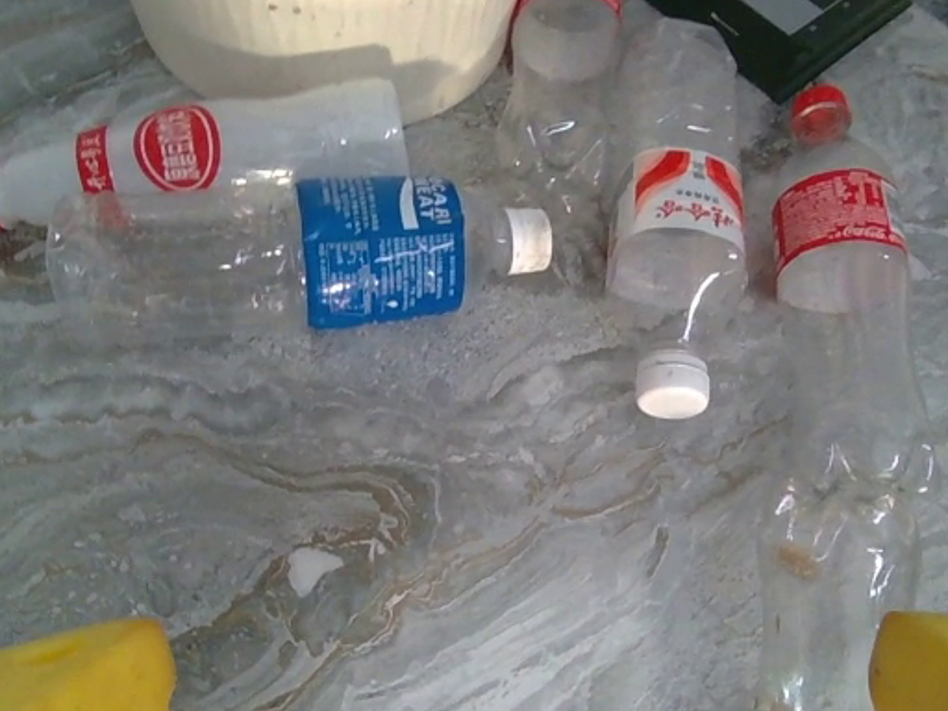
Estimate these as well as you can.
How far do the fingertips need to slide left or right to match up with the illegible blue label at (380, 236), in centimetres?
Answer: Looks like 5.6 centimetres left.
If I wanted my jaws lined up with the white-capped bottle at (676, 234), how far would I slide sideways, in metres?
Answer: Something like 0.071 metres right.
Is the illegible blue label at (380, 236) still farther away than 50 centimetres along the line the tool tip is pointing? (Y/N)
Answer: N
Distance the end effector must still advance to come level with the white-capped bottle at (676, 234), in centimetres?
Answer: 25.4 centimetres ahead.
